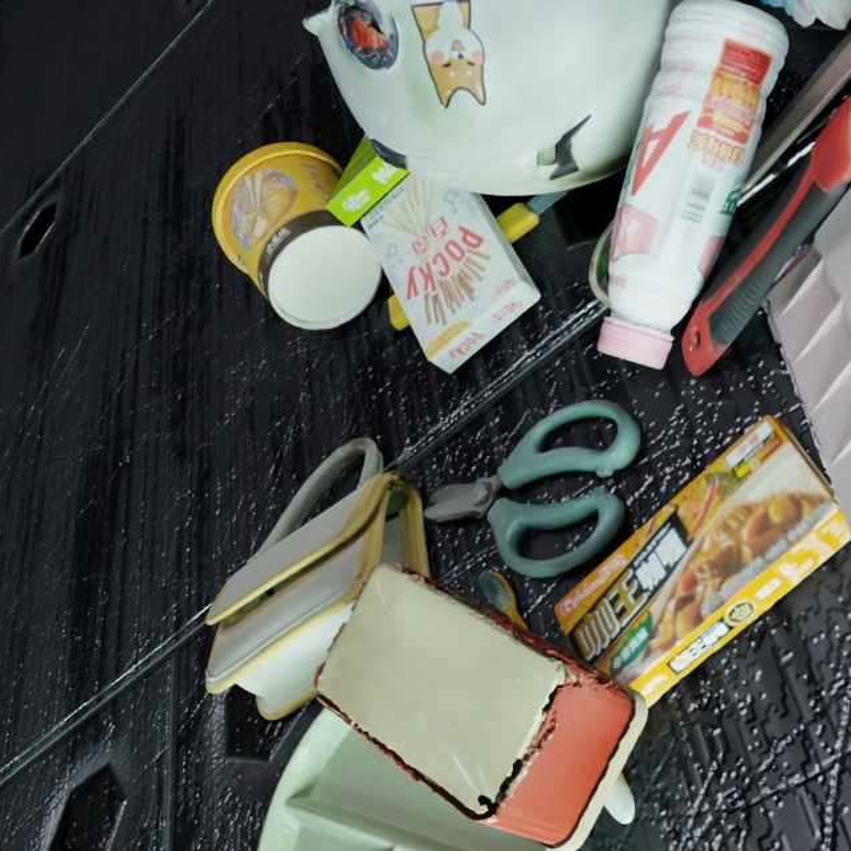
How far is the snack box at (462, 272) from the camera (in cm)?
85.7
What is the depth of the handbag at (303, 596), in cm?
81.2
